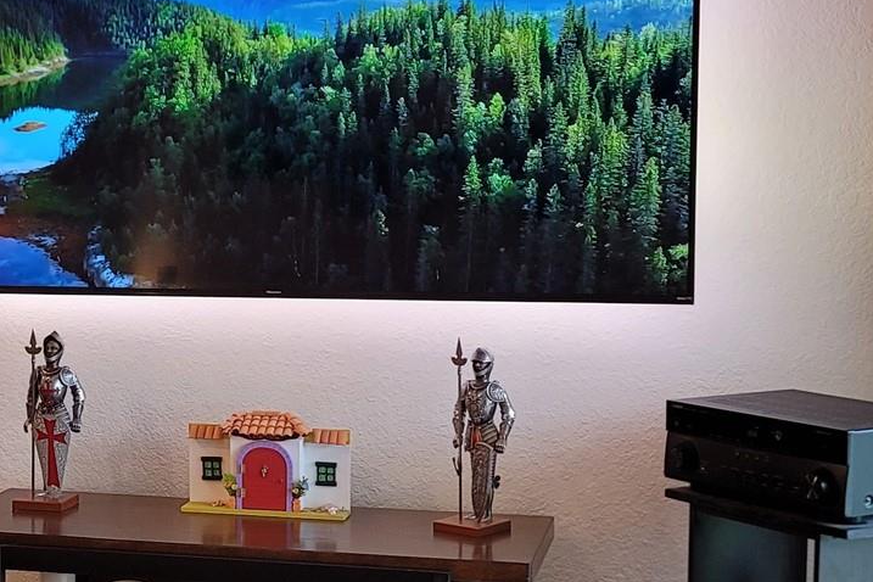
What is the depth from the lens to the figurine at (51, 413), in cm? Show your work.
Edges: (54, 332), (54, 496)
Physical size across the line of sight ≈ 34.0 cm
Size in the image = 496 − 332 = 164 px
Focal length ≈ 1800 px
Depth = focal length × physical size / size in the image = 1800 × 34.0 / 164 = 373.2 cm
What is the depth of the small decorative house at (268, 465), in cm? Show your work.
Edges: (188, 462), (349, 467)
Physical size across the line of sight ≈ 32.7 cm
Size in the image = √((349 − 188)² + (467 − 462)²) = 161 px
Depth = focal length × physical size / size in the image = 1800 × 32.7 / 161 = 365.6 cm
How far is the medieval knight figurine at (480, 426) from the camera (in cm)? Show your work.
Edges: (481, 346), (481, 527)
Physical size across the line of sight ≈ 34.7 cm
Size in the image = 527 − 346 = 181 px
Depth = focal length × physical size / size in the image = 1800 × 34.7 / 181 = 345.1 cm
